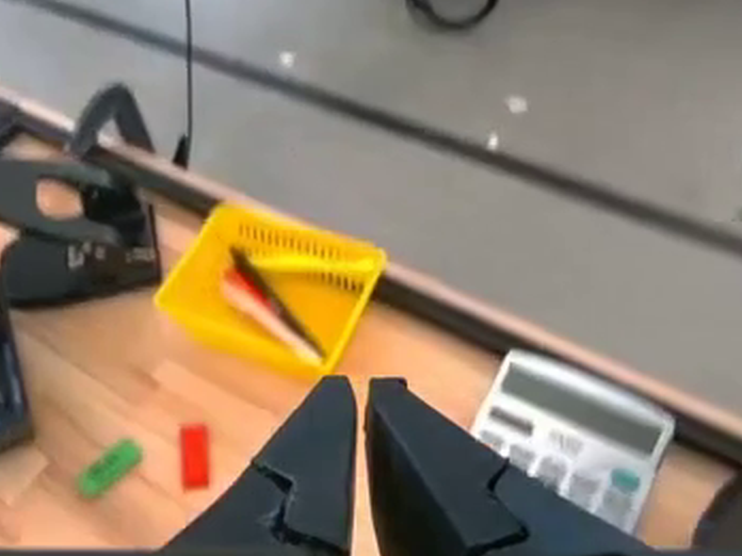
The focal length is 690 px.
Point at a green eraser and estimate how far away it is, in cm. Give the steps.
Position in the image: (122, 454)
Edge pixels: (82, 492), (137, 444)
Size in pixels = √((137 − 82)² + (492 − 444)²) = 73 px
Physical size ≈ 5.1 cm
Distance = focal length × physical size ÷ size in pixels = 690 × 5.1 ÷ 73 = 48.2 cm
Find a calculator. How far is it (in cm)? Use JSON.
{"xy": [583, 433], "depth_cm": 46.8}
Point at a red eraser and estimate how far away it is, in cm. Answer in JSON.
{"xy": [192, 431], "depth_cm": 52.6}
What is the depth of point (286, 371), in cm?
54.3
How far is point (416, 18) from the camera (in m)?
2.214
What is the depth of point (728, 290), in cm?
149.3
